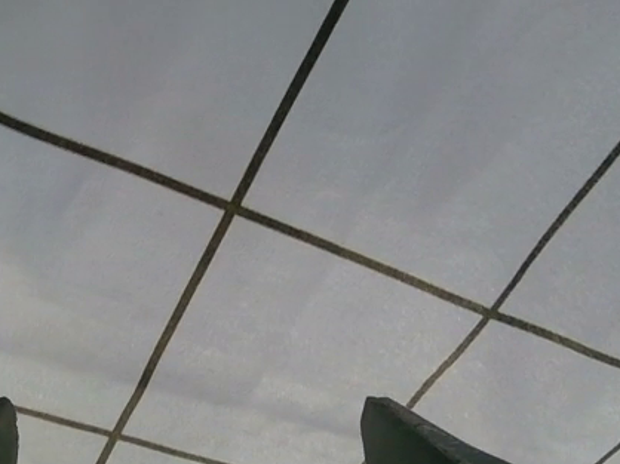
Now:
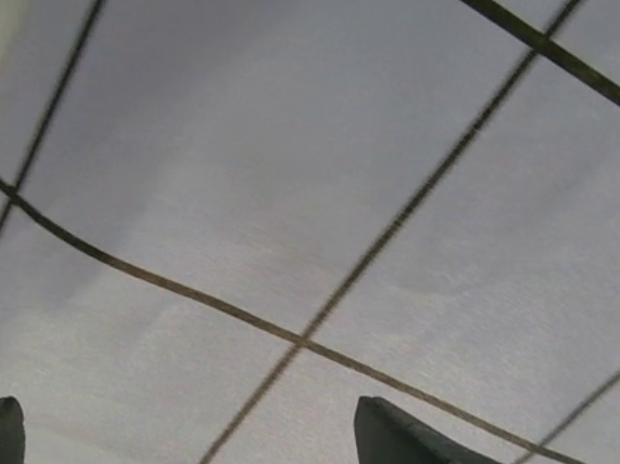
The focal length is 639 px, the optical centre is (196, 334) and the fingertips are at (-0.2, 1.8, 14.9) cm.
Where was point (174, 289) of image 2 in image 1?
[91, 156]
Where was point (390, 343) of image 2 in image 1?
[323, 200]
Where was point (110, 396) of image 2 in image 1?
[41, 295]
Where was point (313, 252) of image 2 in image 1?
[231, 99]
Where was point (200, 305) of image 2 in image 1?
[121, 173]
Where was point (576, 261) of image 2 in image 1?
[500, 83]
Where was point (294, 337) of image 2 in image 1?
[224, 203]
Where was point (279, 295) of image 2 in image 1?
[202, 153]
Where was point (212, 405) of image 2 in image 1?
[150, 296]
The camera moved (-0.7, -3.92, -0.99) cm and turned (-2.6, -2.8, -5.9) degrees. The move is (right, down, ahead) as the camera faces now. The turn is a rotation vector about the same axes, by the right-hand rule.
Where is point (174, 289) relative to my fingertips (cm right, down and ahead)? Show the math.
In image 1: (91, 156)
Lens distortion: small
With the camera's turn undone = (91, 156) rotated by (2.6, 2.8, 5.9) degrees = (142, 117)
Disparity in y = 117 - 289 = -172 px
Pixels from centre = 117 - 334 = -217 px
Depth = (focal length * move down - pixels from centre * move ahead) / disparity = (639 * (-3.92) - (-217) * (-0.99)) / (-172) = (-2504.88 - 214.83) / (-172) = -2719.71 / (-172) = 15.8 cm
Right of the camera = (x - centre x) * depth / focal length = (174 - 196) * 15.8 / 639 = -0.5 cm
Down from the camera = (y - centre y) * depth / focal length = (289 - 334) * 15.8 / 639 = -1.1 cm
From the fingertips = (right, down, depth) - fingertips = (-0.5, -1.1, 15.8) - (-0.2, 1.8, 14.9) = (-0.3, -2.9, 0.9) cm
Between the fingers? no
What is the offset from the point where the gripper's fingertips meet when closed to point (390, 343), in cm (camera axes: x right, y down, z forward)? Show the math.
In image 1: (323, 200)
Lens distortion: small
With the camera's turn undone = (323, 200) rotated by (2.6, 2.8, 5.9) degrees = (372, 183)
Disparity in y = 183 - 343 = -160 px
Pixels from centre = 183 - 334 = -151 px
Depth = (focal length * move down - pixels from centre * move ahead) / disparity = (639 * (-3.92) - (-151) * (-0.99)) / (-160) = (-2504.88 - 149.49) / (-160) = -2654.37 / (-160) = 16.6 cm
Right of the camera = (x - centre x) * depth / focal length = (390 - 196) * 16.6 / 639 = 5.0 cm
Down from the camera = (y - centre y) * depth / focal length = (343 - 334) * 16.6 / 639 = 0.2 cm
From the fingertips = (right, down, depth) - fingertips = (5.0, 0.2, 16.6) - (-0.2, 1.8, 14.9) = (5.2, -1.6, 1.7) cm
Between the fingers? no
